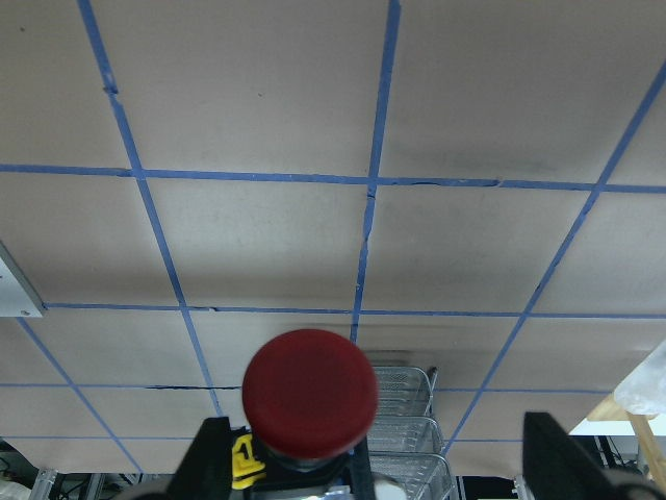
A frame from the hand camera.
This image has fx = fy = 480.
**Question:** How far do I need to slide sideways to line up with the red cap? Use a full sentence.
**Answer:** Lining my fingers up with the red cap takes a sideways move of 19 millimeters to the left.

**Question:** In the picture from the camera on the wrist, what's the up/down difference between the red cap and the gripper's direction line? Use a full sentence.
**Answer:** In the gripper's frame, the red cap sits relative to its pointing line, up or down, at 21 millimeters up.

